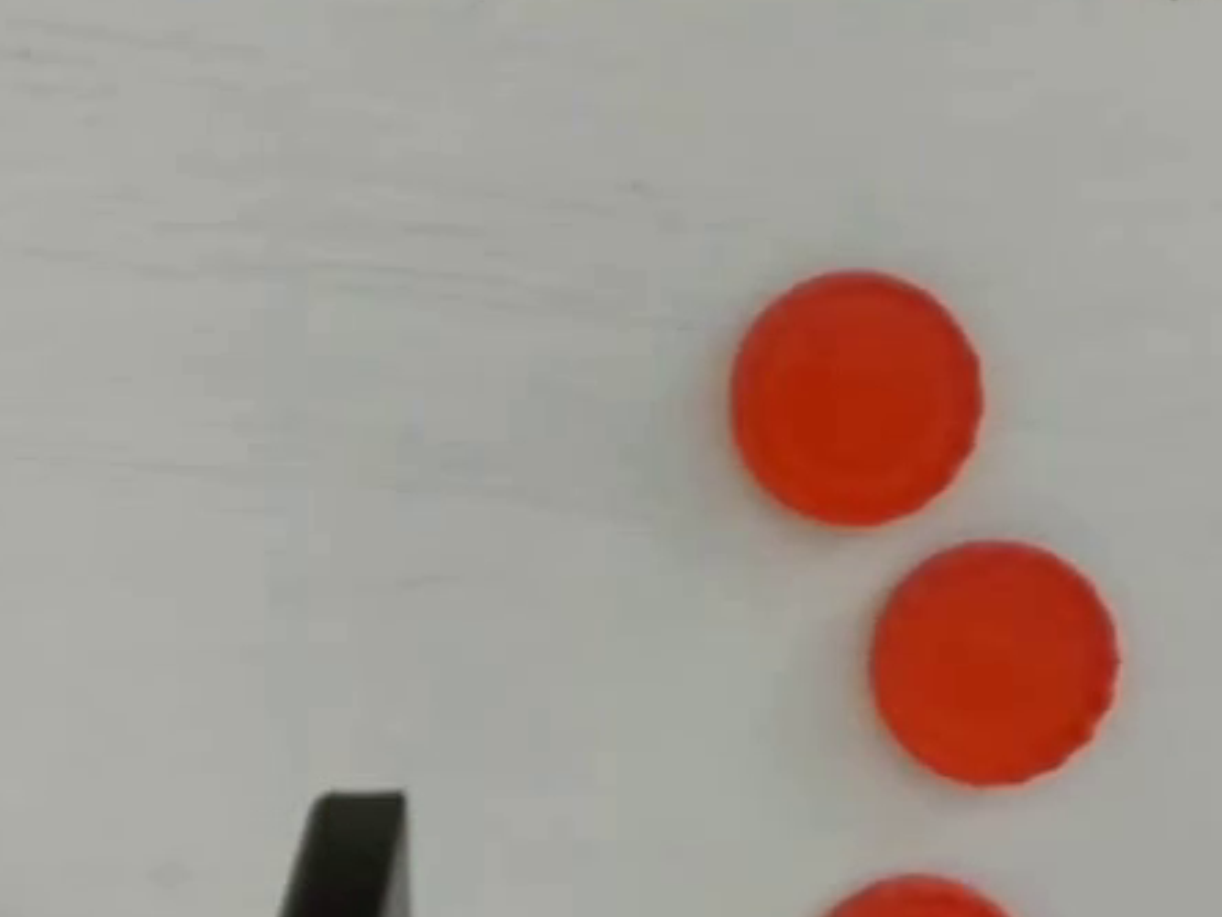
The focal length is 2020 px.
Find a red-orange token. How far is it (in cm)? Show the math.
Position in the image: (860, 395)
Edge pixels: (855, 271), (855, 524)
Size in the image = 524 - 271 = 253 px
Real size ≈ 3.2 cm
Distance = focal length × real size / size in the image = 2020 × 3.2 / 253 = 25.5 cm
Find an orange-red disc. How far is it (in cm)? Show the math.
Position in the image: (994, 656)
Edge pixels: (871, 665), (1118, 665)
Size in the image = 1118 - 871 = 247 px
Real size ≈ 3.3 cm
Distance = focal length × real size / size in the image = 2020 × 3.3 / 247 = 27.0 cm
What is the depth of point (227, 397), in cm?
25.1
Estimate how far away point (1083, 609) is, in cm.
26.2
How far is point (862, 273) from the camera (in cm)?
25.3
